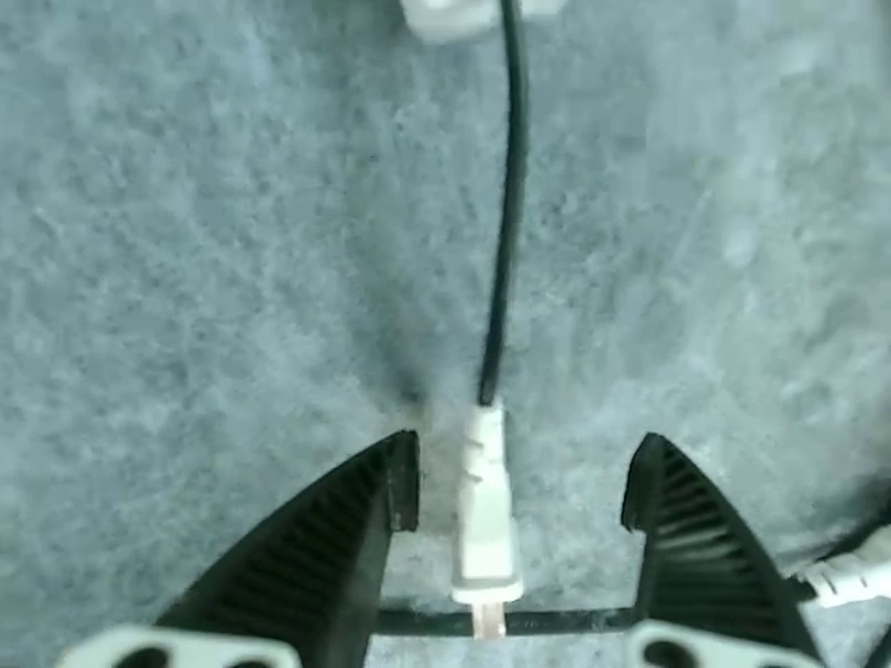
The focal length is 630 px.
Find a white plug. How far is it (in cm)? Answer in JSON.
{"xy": [487, 578], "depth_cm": 12.3}
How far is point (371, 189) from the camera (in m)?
0.117
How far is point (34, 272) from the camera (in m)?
0.108
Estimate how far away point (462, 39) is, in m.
0.114
